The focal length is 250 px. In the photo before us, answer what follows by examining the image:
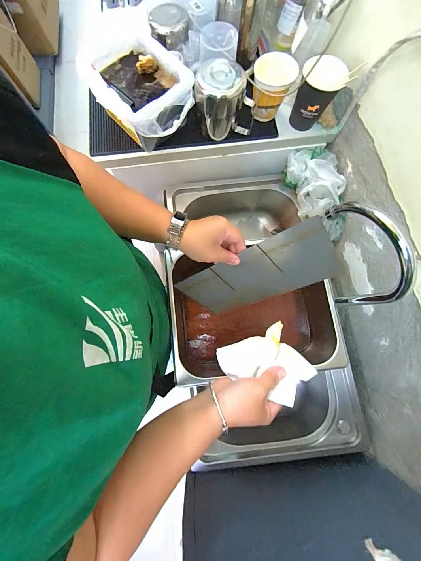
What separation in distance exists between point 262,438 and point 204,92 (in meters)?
0.757

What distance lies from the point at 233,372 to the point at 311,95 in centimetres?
56.0

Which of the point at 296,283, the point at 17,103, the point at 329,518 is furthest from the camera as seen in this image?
the point at 329,518

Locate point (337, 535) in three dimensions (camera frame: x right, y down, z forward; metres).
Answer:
(0.204, 0.408, 0.470)

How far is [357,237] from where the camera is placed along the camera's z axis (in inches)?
23.97

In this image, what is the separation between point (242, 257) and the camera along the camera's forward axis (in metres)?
0.414

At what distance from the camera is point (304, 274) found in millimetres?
431

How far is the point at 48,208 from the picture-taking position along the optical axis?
0.611ft

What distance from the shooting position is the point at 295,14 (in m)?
0.521

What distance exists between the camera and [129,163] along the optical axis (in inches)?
22.73

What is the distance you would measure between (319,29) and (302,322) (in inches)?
24.35

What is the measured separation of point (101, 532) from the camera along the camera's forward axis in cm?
29.8

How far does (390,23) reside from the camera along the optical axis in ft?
1.544

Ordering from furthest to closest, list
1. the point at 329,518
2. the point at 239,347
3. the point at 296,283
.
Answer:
the point at 329,518 > the point at 296,283 > the point at 239,347

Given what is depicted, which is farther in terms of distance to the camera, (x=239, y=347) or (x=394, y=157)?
(x=394, y=157)

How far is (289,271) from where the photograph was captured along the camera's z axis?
0.431m

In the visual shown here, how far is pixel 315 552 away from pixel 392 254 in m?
0.516

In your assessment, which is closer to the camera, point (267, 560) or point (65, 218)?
point (65, 218)

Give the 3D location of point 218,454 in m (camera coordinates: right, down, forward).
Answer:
(0.015, 0.377, 0.602)

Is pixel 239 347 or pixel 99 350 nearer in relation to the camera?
pixel 99 350

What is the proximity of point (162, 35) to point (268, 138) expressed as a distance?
12.93 inches

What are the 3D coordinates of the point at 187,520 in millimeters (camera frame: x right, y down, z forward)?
(-45, 423, 498)

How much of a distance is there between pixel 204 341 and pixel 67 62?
85.65 inches
